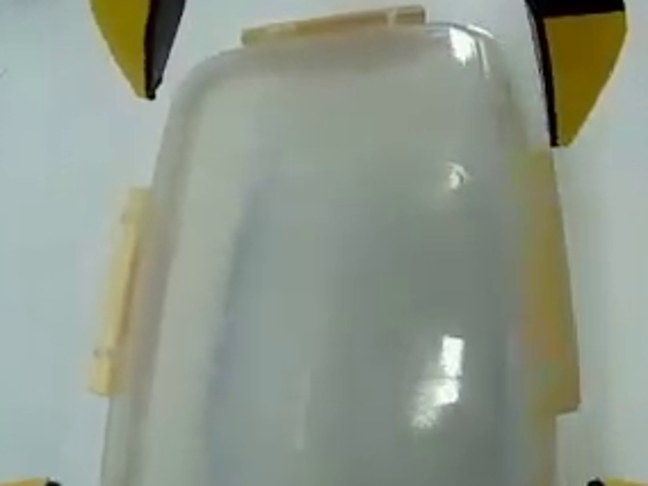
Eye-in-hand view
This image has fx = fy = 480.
Distance (the spot at 83,252, the spot at 74,195) (m): 0.043
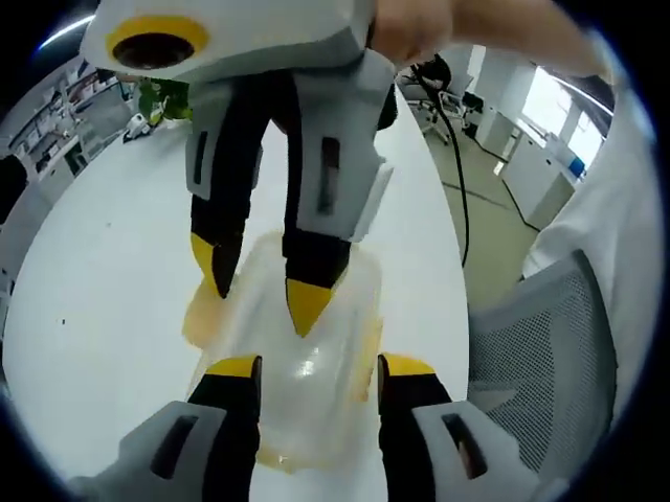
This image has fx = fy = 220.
Distance (the spot at 505,267, the spot at 352,270) (m): 1.694
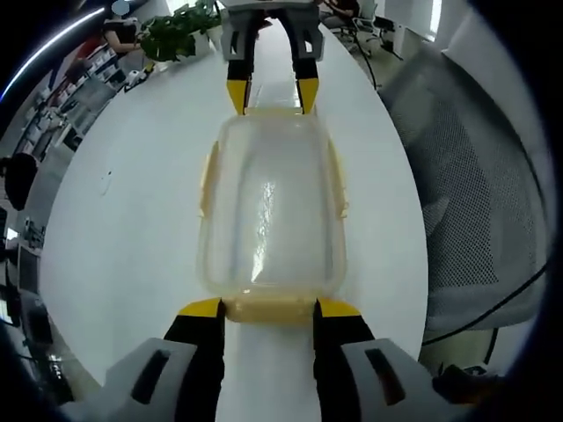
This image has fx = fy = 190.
Distance (the white table at pixel 123,237, the spot at 204,90) (m): 0.378
